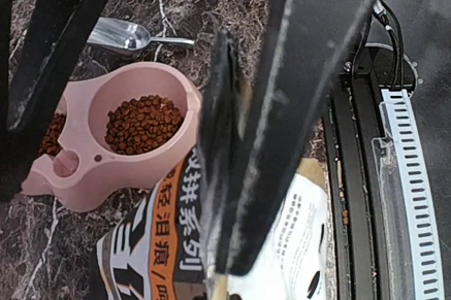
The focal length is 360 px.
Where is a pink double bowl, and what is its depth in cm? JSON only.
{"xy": [86, 171], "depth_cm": 36.9}
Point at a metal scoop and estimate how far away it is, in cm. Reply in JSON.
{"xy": [122, 37], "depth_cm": 47.4}
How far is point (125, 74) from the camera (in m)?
0.438
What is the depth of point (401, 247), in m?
0.336
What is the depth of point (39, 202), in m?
0.411
